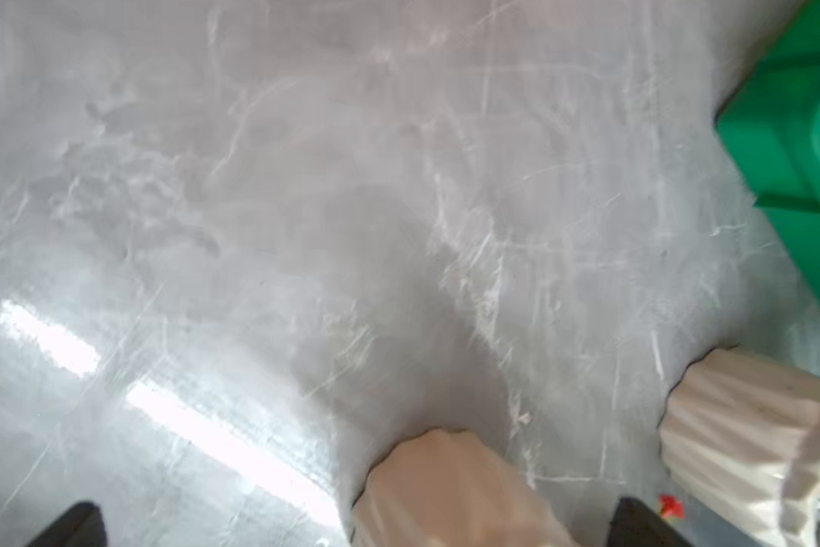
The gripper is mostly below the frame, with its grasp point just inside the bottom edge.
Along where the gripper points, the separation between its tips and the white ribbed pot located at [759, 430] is 13.3 cm.
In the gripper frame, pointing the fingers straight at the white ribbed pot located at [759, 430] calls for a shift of 20.5 cm right and 11.7 cm down.
